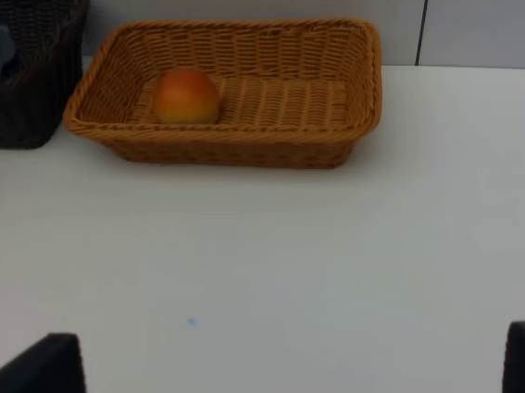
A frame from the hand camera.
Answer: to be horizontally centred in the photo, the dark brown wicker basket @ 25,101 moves right.
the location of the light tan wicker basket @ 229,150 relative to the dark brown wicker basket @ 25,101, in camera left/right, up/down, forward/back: 19.7 cm right, 4.8 cm down and 0.8 cm back
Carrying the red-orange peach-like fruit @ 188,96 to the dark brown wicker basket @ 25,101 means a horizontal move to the left in the frame.
